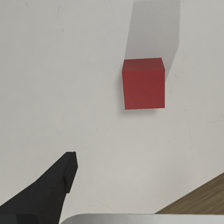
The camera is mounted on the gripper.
**Question:** i need the depth for the cube at (143, 83)
Answer in a sentence.
**Answer:** The depth at the cube at (143, 83) is 26.4 cm.

**Question:** Is the arm lined up on the cube at (143, 83), give or take 3 cm? Answer yes or no.
**Answer:** yes

